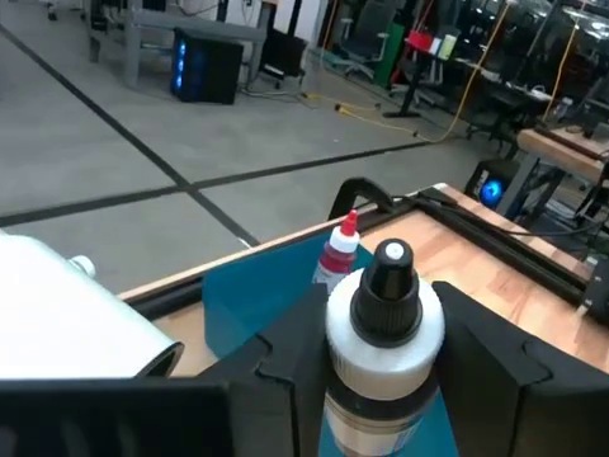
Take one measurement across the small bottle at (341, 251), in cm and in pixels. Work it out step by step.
Real size: about 3.1 cm
Endpoints: (324, 244), (354, 256)
Size in pixels = sqrt((354 - 324)^2 + (256 - 244)^2) = 32 px
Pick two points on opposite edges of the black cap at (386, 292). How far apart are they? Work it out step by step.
Real size: about 1.2 cm
Endpoints: (357, 292), (418, 292)
Size in pixels = 418 - 357 = 61 px
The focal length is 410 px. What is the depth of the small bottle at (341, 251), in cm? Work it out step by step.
Depth = focal length * real size / size in pixels = 410 * 3.1 / 32 = 39.7 cm
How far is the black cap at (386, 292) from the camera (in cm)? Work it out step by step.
Depth = focal length * real size / size in pixels = 410 * 1.2 / 61 = 8.1 cm
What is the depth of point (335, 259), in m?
0.406
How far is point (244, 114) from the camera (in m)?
3.267
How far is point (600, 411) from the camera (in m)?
0.043
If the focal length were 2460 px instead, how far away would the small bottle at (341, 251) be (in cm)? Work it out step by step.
Depth = focal length * real size / size in pixels = 2460 * 3.1 / 32 = 238.3 cm
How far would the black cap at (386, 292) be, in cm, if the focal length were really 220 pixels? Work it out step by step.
Depth = focal length * real size / size in pixels = 220 * 1.2 / 61 = 4.3 cm
